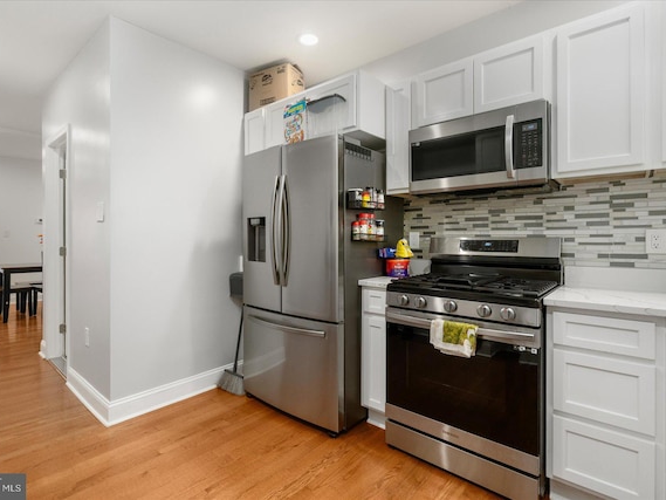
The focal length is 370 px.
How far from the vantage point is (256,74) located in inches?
124

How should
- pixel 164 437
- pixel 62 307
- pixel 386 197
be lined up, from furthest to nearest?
1. pixel 62 307
2. pixel 386 197
3. pixel 164 437

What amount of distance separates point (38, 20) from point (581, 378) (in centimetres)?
374

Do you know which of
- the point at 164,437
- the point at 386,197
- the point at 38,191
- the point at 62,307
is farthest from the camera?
the point at 38,191

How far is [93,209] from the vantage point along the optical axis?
8.43 feet

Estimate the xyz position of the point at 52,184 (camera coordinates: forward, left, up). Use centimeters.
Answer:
(345, 268, 62)

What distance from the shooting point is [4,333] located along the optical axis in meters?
4.44

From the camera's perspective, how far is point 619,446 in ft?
5.04

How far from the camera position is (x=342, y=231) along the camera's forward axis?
2252 mm

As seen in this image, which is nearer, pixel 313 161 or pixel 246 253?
pixel 313 161

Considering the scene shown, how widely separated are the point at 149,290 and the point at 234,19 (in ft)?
6.33

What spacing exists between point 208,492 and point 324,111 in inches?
91.9

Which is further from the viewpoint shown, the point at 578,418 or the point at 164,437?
the point at 164,437

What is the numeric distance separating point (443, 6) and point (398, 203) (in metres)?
1.27

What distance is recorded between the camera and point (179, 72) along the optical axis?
2734 mm

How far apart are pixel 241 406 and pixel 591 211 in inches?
99.3

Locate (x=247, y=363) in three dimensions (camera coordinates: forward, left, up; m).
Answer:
(2.77, 0.64, -0.85)

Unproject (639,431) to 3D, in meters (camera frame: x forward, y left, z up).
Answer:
(1.50, -1.19, -0.71)

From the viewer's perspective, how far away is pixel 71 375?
288 centimetres

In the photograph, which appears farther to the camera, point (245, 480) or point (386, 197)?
point (386, 197)

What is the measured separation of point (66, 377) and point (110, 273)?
4.55ft

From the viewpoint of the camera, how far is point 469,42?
257 centimetres

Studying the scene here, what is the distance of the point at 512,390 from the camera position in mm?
1691
